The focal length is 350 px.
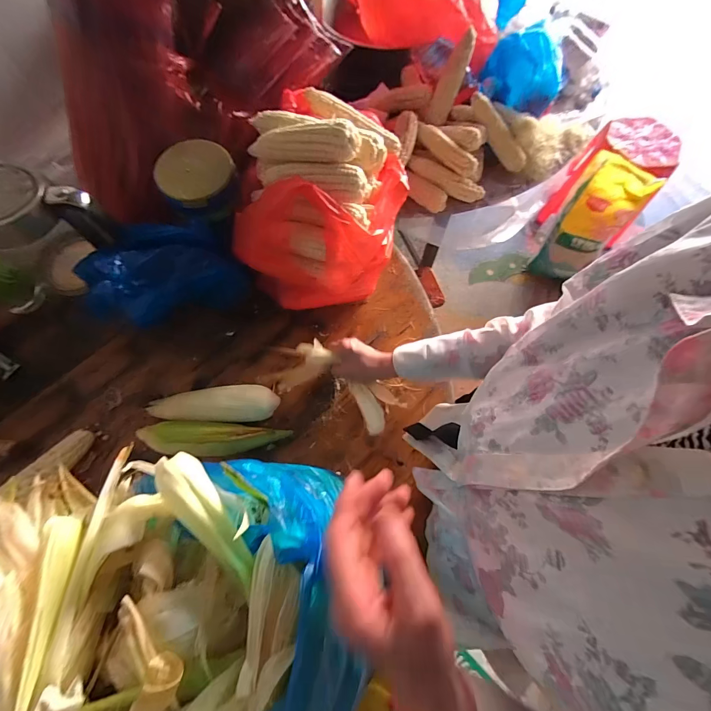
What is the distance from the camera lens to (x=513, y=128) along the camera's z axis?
828mm

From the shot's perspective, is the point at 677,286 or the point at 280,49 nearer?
the point at 677,286

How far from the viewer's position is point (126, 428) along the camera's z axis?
0.604 meters

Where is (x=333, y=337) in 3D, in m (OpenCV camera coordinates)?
(-0.044, -0.035, 0.679)

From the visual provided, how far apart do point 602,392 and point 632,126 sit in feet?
5.748

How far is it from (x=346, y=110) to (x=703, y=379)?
0.661 metres

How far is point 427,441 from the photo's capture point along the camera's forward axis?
0.509 metres

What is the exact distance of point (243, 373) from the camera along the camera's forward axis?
64.7 centimetres

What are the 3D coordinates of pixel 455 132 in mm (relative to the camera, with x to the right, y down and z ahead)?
(229, -512, 799)

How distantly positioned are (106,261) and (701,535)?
2.298ft

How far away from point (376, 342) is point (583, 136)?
31.57 inches

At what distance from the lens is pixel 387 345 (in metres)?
0.672

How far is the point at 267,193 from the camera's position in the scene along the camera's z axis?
0.506m

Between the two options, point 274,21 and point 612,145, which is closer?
point 274,21

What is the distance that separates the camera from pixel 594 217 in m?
1.352

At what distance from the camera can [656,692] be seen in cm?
16.3

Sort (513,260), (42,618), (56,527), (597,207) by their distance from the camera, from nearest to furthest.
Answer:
(42,618) → (56,527) → (597,207) → (513,260)

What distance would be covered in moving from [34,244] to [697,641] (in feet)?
2.763

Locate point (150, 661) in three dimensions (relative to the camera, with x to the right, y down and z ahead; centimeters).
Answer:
(-15.5, 23.2, 26.4)

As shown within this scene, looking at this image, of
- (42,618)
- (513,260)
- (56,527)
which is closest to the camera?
(42,618)

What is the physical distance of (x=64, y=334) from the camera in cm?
74.0

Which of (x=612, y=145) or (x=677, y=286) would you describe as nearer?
(x=677, y=286)

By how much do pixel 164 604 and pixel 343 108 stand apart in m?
0.729
